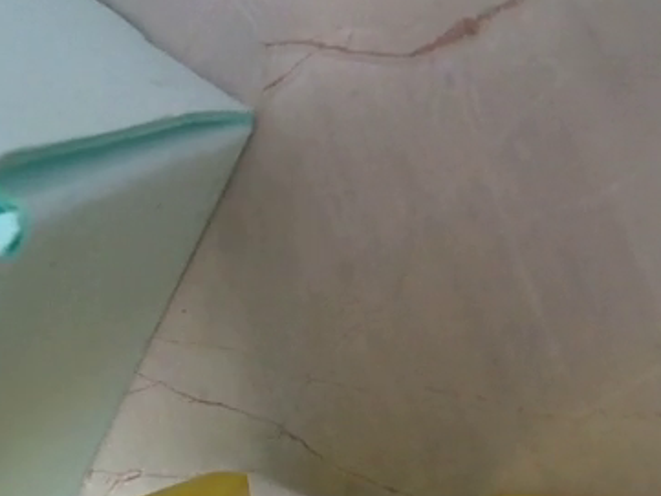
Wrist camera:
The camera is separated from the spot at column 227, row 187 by 85 millimeters.
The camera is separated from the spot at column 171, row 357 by 95 millimeters.
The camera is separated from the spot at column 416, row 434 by 84 millimeters.
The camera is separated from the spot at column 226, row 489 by 85 millimeters.
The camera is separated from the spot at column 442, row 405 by 82 millimeters.
